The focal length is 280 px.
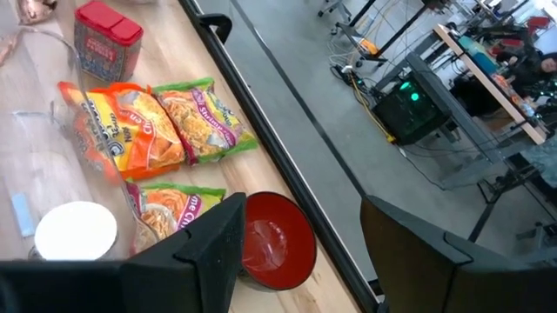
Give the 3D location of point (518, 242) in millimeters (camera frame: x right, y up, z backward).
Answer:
(2561, -898, -3001)

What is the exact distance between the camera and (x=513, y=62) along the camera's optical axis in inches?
101.20

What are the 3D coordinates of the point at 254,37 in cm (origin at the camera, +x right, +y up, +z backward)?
(-20.4, 103.0, -241.8)

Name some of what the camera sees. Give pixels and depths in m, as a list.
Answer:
- red bowl [274, 243]: 0.356 m

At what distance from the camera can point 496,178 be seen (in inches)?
129.63

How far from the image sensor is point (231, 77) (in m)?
0.52

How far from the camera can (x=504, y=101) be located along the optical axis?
87.86 inches

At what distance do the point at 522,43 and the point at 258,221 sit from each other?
3.42 m

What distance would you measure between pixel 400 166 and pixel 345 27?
185.5cm

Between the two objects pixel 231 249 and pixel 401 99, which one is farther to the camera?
pixel 401 99

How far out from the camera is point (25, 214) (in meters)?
0.27

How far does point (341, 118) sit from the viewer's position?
96.92 inches

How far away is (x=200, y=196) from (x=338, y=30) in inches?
140.34

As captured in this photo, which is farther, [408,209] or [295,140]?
[408,209]

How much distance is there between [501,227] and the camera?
2990 millimetres

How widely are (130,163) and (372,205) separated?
0.31 meters

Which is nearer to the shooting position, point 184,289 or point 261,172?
point 184,289

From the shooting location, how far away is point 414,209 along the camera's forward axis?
2.30m
